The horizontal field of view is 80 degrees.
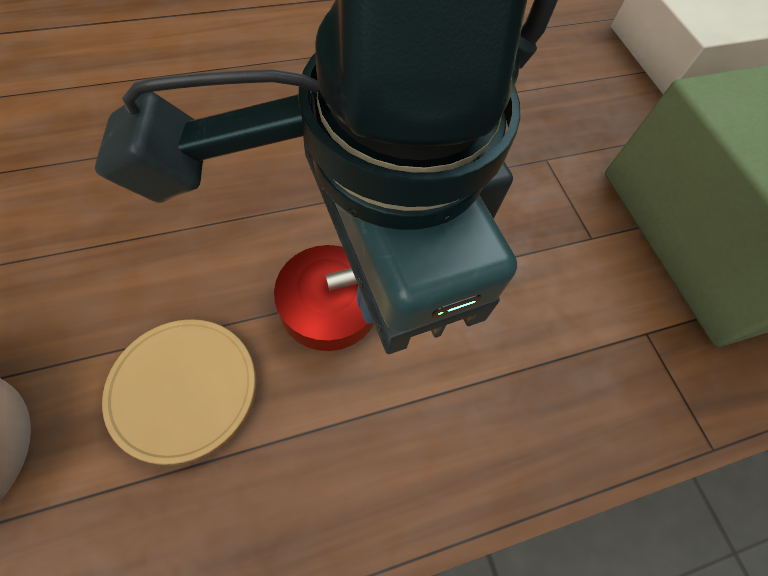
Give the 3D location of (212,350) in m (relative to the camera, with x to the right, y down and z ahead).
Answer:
(-0.157, 0.057, 0.422)

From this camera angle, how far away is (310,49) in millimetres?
632

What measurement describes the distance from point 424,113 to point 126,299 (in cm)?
42.5

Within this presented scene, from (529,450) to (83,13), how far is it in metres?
0.782

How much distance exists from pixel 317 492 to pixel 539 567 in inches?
38.04

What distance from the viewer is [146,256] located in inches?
18.55

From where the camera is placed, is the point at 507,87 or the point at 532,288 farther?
the point at 532,288

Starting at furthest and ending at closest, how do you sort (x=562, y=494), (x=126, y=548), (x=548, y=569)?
(x=548, y=569) > (x=562, y=494) > (x=126, y=548)

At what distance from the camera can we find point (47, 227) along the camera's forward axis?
0.477 metres

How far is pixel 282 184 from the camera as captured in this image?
526mm

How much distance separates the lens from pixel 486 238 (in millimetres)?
157

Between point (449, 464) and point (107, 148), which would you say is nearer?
point (107, 148)

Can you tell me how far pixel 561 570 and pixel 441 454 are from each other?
94.5cm

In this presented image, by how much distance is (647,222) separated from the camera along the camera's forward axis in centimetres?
52.0

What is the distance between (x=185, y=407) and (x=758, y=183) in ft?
1.744

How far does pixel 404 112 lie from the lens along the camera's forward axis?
0.390 feet

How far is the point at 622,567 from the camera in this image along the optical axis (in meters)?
1.111

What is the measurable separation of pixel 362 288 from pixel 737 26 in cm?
71.3

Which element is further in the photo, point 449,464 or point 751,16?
point 751,16

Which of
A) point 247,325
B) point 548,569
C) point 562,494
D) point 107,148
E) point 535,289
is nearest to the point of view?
point 107,148

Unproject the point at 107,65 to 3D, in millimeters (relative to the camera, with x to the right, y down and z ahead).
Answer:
(-354, -285, 587)

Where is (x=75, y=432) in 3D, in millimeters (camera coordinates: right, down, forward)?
(-263, 123, 392)

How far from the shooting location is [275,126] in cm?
14.0
